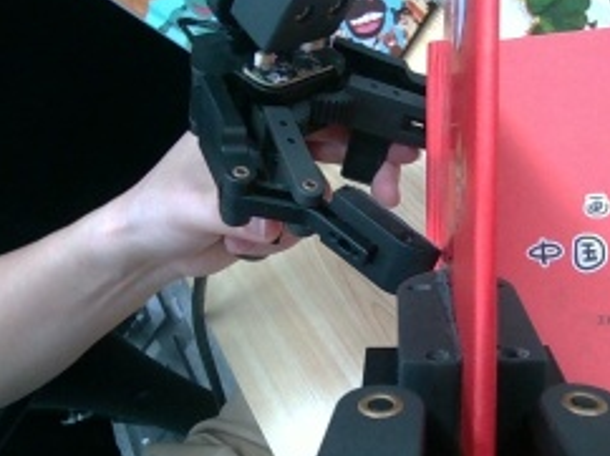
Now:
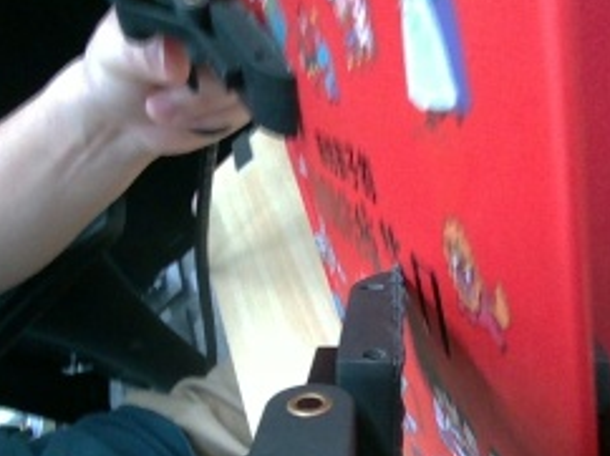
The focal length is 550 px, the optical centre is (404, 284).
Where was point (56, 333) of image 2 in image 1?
[59, 401]
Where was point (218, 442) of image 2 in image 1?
out of view
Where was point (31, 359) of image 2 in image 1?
[28, 418]
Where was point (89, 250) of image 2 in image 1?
hidden
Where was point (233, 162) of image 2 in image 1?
hidden
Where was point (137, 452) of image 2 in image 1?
out of view
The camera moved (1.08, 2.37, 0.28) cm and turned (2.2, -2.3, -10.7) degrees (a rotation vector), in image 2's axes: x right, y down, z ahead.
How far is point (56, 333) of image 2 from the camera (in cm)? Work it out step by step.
Same point in image 1: (59, 401)
Lens distortion: small
With the camera's turn undone = (59, 401) rotated by (-2.2, 2.3, 10.7) degrees = (70, 357)
Shift in y = 357 - 333 = 24 px
Pixels from centre = 357 - 284 = 73 px
Depth = (focal length × move down - pixels from centre × move ahead) / shift = (550 × 2.37 - 73 × 0.28) / 24 = (1303.5 - 20.44) / 24 = 1283.06 / 24 = 53.5 cm
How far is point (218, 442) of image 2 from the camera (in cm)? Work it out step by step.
Same point in image 1: out of view, so can't triangulate
Depth ≈ 39.9 cm
